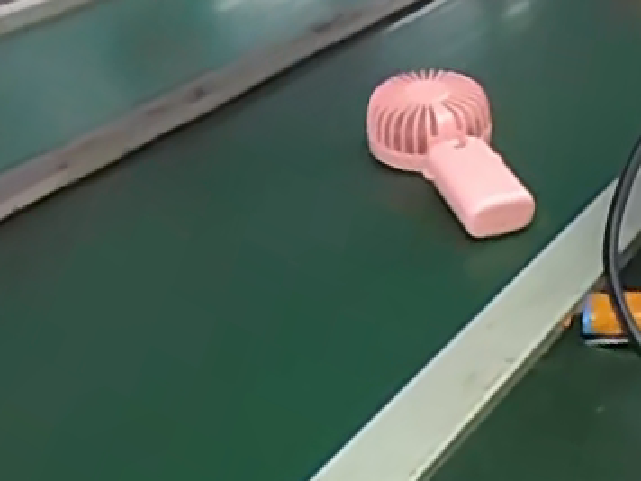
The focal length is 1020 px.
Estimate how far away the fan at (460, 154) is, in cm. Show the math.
Edges: (408, 71), (484, 239)
Actual span ≈ 12.4 cm
Span in the image = √((484 − 408)² + (239 − 71)²) = 184 px
Distance = focal length × actual span ÷ span in the image = 1020 × 12.4 ÷ 184 = 68.7 cm
